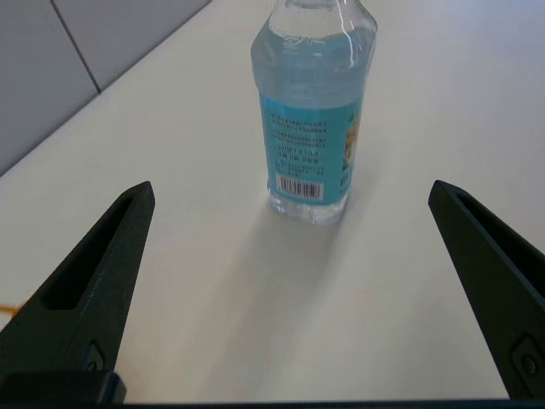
Could you check if the point at (121, 263) is closer to the camera than 15cm? Write 1 for yes and 0 for no.
Answer:
1
Which has more distance from the camera: the point at (423, 90) or the point at (1, 280)?
Answer:
The point at (423, 90).
Estimate the distance from the camera to the point at (167, 163). No need to be exact.
Answer:
Looks like 31cm.
